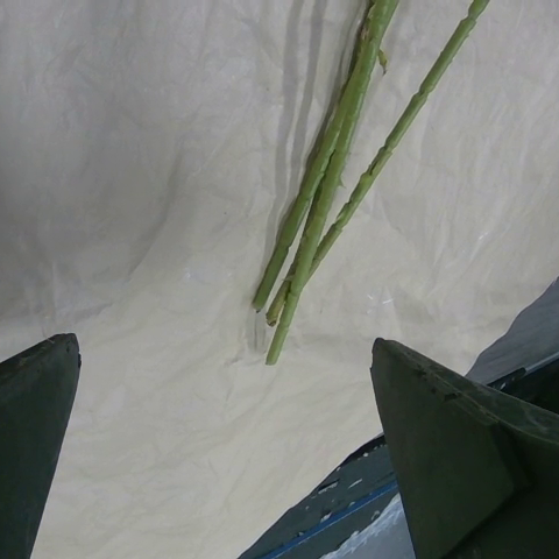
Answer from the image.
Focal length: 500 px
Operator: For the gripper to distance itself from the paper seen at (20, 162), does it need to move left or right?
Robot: right
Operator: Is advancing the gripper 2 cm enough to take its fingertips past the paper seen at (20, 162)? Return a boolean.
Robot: false
